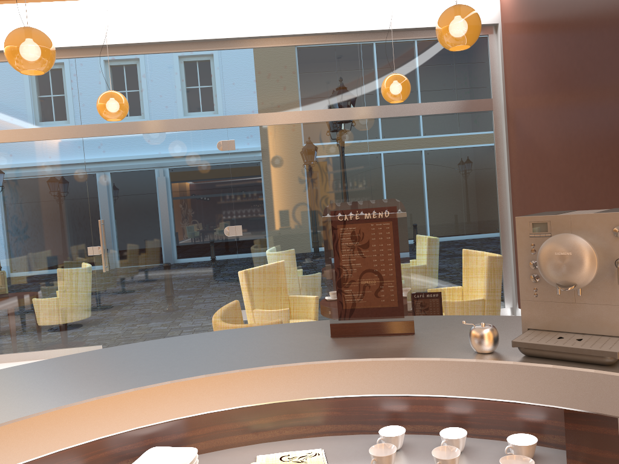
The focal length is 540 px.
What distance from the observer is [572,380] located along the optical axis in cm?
121

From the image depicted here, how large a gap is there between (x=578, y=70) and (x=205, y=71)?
153 inches

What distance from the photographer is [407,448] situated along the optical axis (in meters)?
1.48

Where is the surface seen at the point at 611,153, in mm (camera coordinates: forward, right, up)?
(4440, 2501, 648)

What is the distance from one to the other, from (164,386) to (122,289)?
17.1 feet

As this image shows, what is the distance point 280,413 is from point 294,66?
528 centimetres

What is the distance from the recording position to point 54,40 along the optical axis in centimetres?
596

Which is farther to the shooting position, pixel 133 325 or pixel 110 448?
pixel 133 325

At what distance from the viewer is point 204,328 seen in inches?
248

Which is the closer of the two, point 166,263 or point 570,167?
point 570,167

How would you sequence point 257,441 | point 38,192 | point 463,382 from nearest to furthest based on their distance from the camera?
point 463,382 → point 257,441 → point 38,192

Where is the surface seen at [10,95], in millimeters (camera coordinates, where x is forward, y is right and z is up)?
(6035, -3365, 1535)

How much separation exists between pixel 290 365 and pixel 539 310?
2.18ft

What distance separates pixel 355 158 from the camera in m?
6.35

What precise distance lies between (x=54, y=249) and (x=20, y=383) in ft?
17.0

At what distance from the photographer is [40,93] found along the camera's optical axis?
606 centimetres

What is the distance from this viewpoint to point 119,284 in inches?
244

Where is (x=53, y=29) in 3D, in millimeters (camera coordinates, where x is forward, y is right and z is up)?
(5957, -2845, 2247)

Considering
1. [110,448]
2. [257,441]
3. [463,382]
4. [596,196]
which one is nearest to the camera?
[463,382]

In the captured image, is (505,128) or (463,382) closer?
(463,382)

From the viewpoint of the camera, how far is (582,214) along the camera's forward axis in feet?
4.28

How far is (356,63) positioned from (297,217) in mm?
1945

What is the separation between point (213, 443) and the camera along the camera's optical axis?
1557 millimetres
